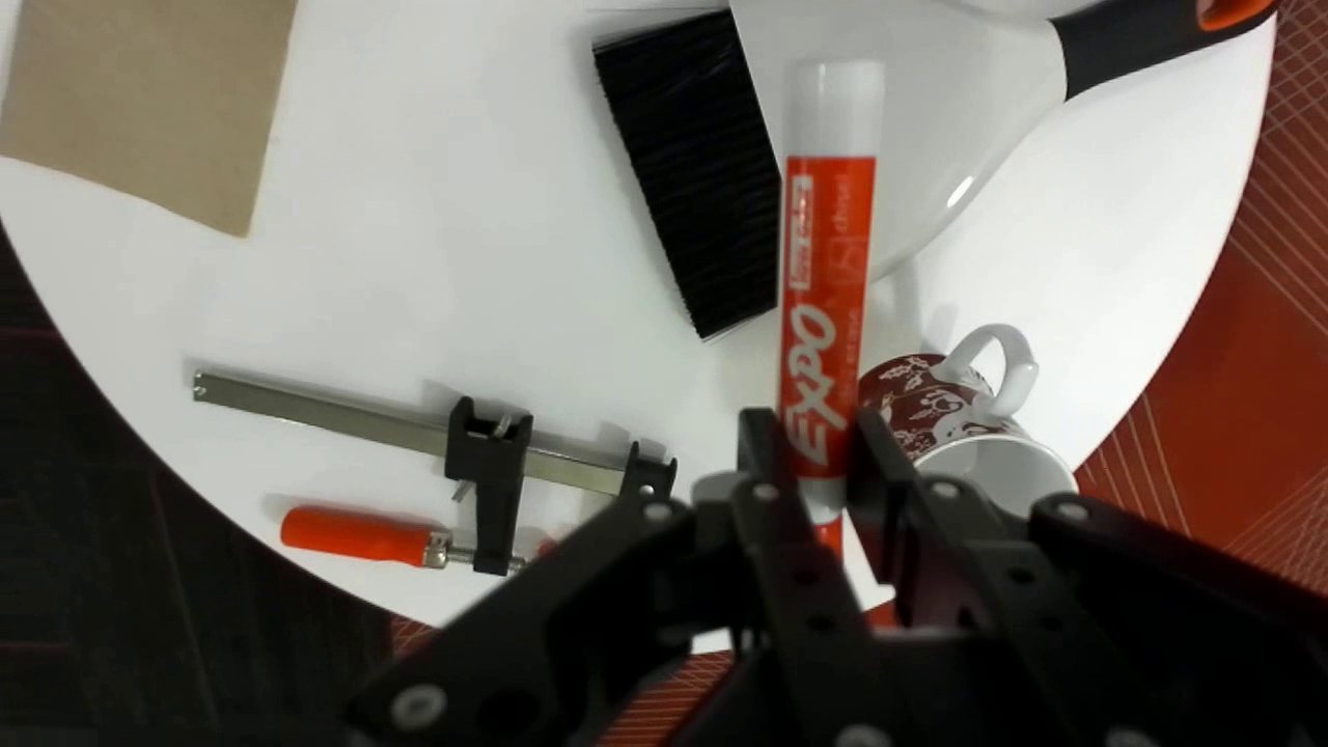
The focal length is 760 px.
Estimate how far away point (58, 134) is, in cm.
34.7
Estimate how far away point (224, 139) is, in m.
0.352
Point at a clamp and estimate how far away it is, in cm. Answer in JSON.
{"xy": [489, 467], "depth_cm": 40.7}
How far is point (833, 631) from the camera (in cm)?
8.7
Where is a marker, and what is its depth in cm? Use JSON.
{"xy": [827, 270], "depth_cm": 14.4}
